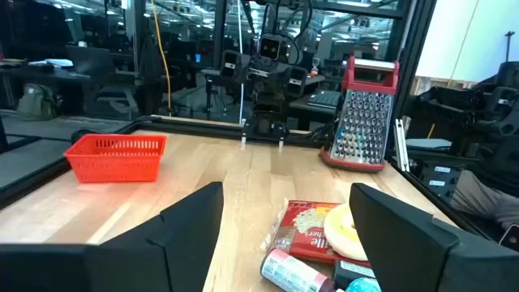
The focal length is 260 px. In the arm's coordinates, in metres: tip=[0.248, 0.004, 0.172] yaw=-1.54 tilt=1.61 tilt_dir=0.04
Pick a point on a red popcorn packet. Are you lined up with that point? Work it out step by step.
Red popcorn packet: pixel (300, 238)
Going straight down, the gripper lands: below the picture
Offset right in the picture ≈ 0.059 m
Offset up in the picture ≈ 0.196 m
Picture right, in the arm's axes = (cos(yaw), sin(yaw)) = (cos(-1.54), sin(-1.54)) = (0.031, -1.000)
Picture up, in the arm's axes = (-sin(yaw), cos(yaw)) = (1.000, 0.031)
Move = offset right × picture right + offset up × picture up = 0.059 × (0.031, -1.000) + 0.196 × (1.000, 0.031) = (0.198, -0.053) m
Goal = tip + move = (0.248, 0.004) + (0.198, -0.053) = (0.446, -0.049) m
Length of the move = √(0.198² + (-0.053)²) = 0.205 m
Lined up (within 0.02 m)? 0.205 ≥ 0.02, so no
